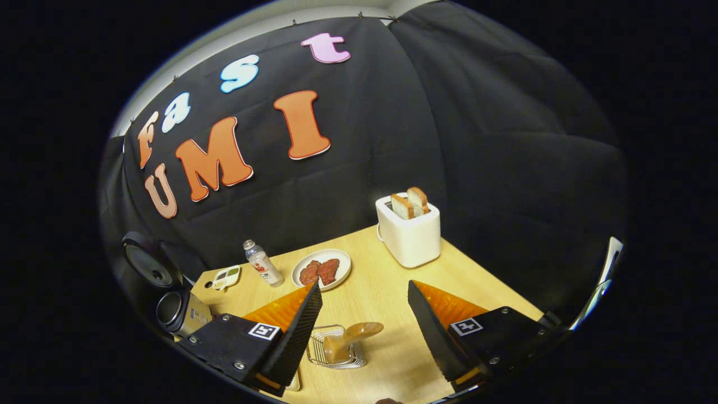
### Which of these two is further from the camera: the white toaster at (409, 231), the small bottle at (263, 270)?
the small bottle

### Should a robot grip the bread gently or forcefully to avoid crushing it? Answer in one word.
Gently

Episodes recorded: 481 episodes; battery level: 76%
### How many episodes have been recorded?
481 episodes

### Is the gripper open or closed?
The gripper is open.

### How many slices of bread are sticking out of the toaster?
Two slices

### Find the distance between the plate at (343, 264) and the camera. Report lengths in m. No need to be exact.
about 0.51 meters

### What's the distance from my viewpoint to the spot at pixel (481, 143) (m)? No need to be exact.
about 0.53 meters

